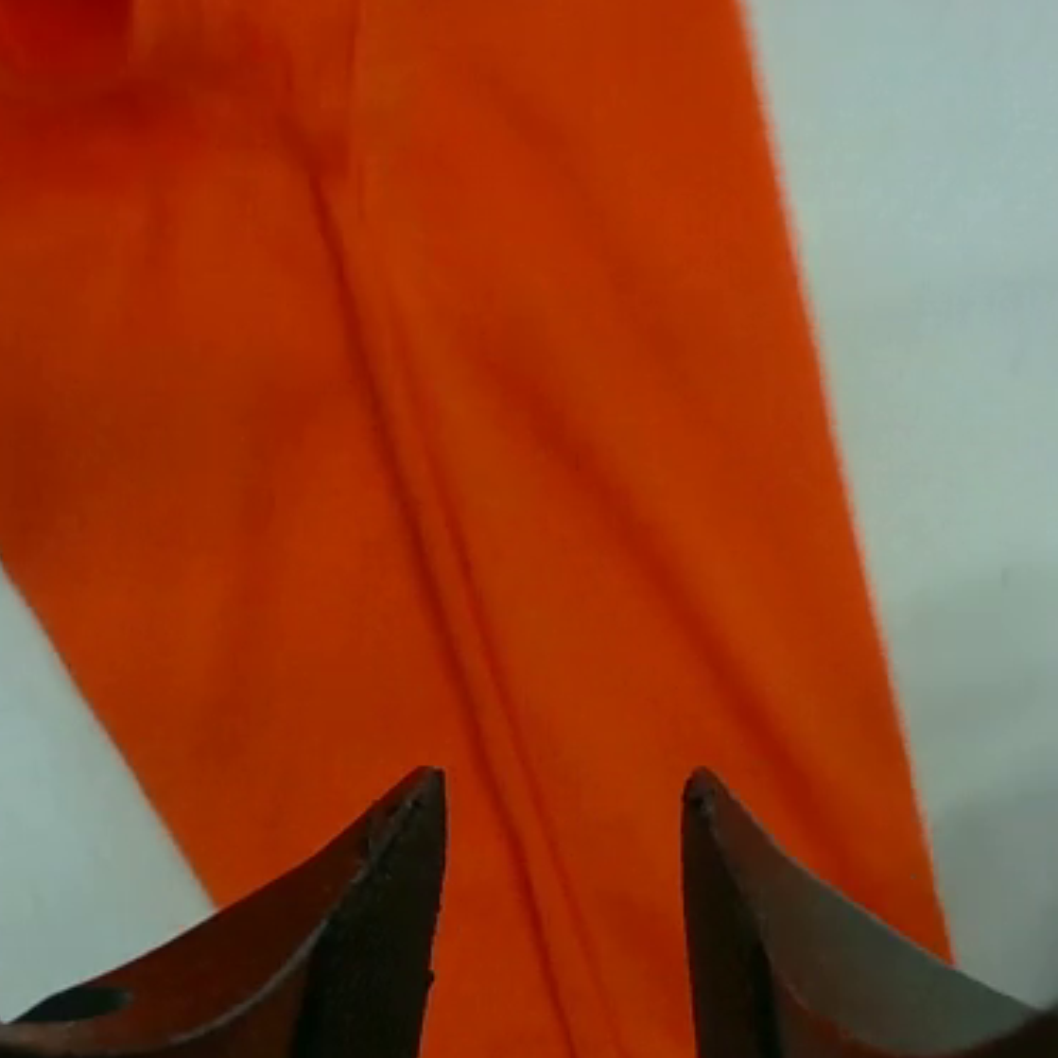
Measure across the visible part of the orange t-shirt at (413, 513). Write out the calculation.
Actual span: about 21.7 cm
Edge pixels: (101, 717), (798, 264)
Span in pixels = sqrt((798 - 101)^2 + (717 - 264)^2) = 831 px
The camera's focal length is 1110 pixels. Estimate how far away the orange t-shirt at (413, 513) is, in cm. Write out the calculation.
Depth = focal length * actual span / span in pixels = 1110 * 21.7 / 831 = 29.0 cm
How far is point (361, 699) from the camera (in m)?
0.289
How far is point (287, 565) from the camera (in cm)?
27.6
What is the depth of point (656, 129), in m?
0.279
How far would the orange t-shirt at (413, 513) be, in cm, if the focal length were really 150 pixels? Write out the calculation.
Depth = focal length * actual span / span in pixels = 150 * 21.7 / 831 = 3.9 cm
